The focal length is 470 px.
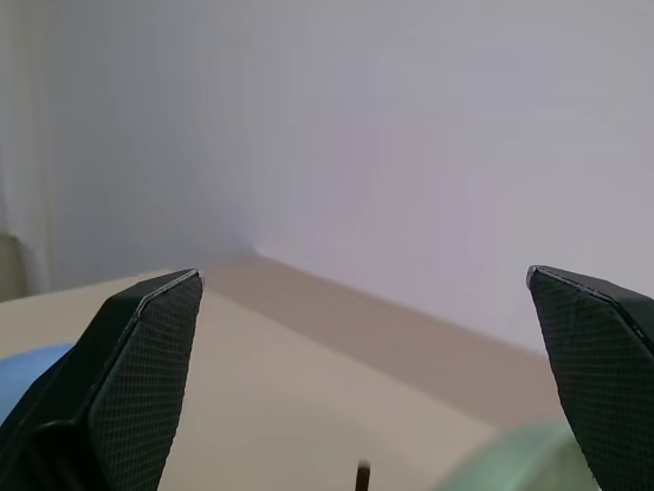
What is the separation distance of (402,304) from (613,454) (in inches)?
25.84

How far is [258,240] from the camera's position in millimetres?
907

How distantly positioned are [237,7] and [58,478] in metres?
0.884

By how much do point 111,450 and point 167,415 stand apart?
0.062 ft

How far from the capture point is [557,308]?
92mm

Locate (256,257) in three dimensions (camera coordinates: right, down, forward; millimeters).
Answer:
(-135, 23, 893)

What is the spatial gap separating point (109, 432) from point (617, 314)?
3.01 inches

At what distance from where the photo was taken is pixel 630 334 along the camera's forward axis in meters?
0.069

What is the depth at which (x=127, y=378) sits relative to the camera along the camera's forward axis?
0.213 feet

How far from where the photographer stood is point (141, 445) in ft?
0.226

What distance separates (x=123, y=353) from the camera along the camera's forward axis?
0.065 m

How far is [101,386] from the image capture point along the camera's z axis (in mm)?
60

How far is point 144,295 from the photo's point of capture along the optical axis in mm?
77

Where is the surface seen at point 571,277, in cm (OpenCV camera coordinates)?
(4.7, 0.6, 9.0)

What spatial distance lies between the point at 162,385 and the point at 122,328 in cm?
1.5

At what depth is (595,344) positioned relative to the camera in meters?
0.078

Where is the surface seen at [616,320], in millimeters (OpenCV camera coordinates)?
(45, 12, 72)
